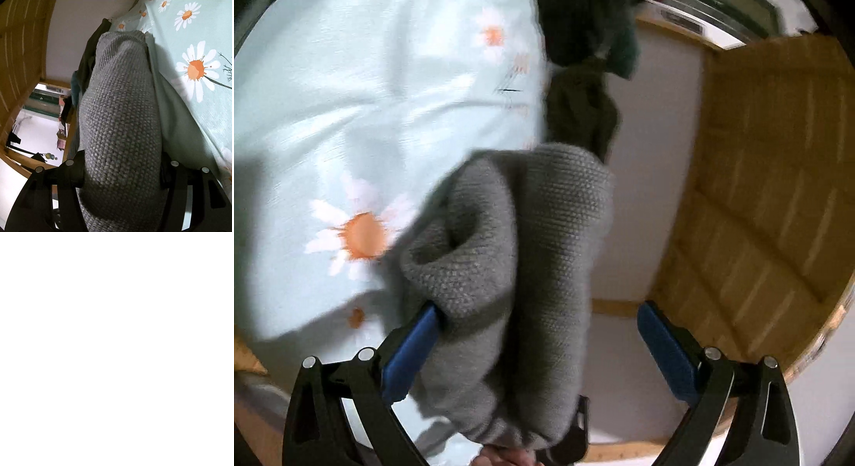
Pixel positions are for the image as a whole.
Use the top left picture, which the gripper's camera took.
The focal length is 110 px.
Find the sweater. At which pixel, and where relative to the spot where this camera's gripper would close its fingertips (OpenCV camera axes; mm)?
(121,125), offset (-7, -29, -55)

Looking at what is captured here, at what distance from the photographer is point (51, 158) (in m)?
0.83

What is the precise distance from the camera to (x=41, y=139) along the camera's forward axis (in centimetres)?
193.1

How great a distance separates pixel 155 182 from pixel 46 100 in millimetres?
2307

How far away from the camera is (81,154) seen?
0.290ft

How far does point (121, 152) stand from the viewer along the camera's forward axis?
0.07 m

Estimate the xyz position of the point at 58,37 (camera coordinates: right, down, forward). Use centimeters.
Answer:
(-66.2, -86.9, 86.3)

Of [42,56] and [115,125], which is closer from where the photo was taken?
[115,125]

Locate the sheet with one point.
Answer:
[212,89]

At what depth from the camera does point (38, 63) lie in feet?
3.24

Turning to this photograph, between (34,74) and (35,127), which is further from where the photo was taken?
(35,127)

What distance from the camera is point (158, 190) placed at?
6.0 centimetres

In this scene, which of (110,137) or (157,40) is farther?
(157,40)

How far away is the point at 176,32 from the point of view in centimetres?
11.2

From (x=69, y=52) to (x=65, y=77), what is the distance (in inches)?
14.57

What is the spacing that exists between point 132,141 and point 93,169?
33 mm

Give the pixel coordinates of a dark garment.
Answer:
[87, 59]

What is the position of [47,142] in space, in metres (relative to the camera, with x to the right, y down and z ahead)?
(-1.476, 0.566, 1.956)

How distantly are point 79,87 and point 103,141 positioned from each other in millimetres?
1042

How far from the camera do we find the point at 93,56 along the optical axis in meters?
0.47
